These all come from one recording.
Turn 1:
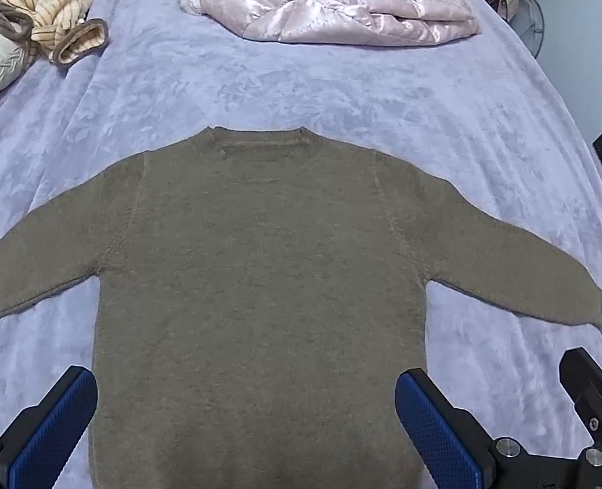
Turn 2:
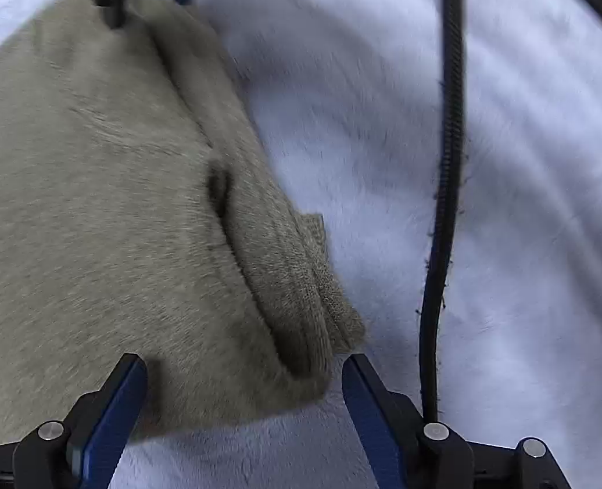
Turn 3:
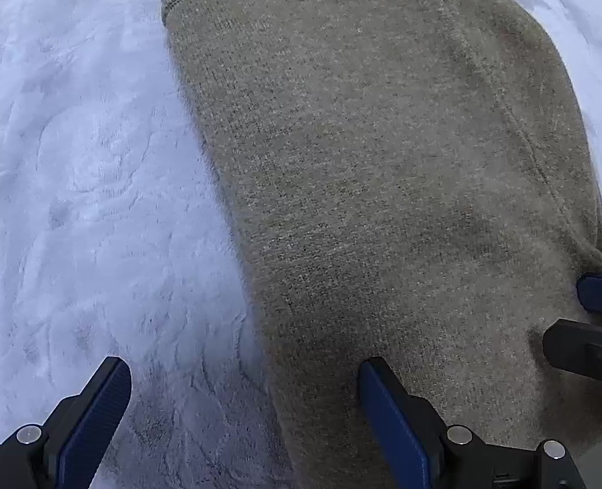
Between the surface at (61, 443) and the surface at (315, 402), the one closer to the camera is the surface at (61, 443).
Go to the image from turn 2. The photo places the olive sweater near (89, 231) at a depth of 13.2cm.
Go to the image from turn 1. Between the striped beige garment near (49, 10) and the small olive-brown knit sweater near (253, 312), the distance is 74.8cm.
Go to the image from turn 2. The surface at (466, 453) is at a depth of 6.5cm.
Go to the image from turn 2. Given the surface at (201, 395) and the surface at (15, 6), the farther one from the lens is the surface at (15, 6).
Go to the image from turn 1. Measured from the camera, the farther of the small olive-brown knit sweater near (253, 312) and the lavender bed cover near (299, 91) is the lavender bed cover.
